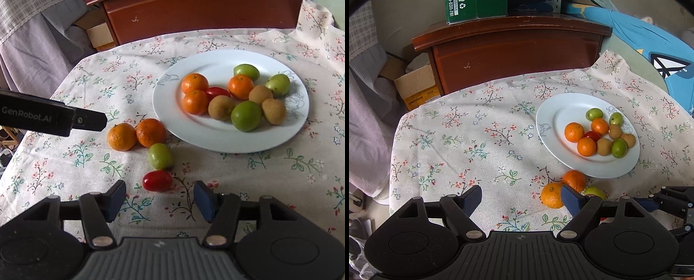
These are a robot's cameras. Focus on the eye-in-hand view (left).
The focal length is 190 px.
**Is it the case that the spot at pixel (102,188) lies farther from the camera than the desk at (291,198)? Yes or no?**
Yes.

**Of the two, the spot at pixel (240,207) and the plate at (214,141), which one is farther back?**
plate at (214,141)

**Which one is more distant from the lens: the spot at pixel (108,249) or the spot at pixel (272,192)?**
spot at pixel (272,192)

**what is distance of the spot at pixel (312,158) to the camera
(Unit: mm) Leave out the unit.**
157

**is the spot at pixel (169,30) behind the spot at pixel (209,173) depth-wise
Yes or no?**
Yes.

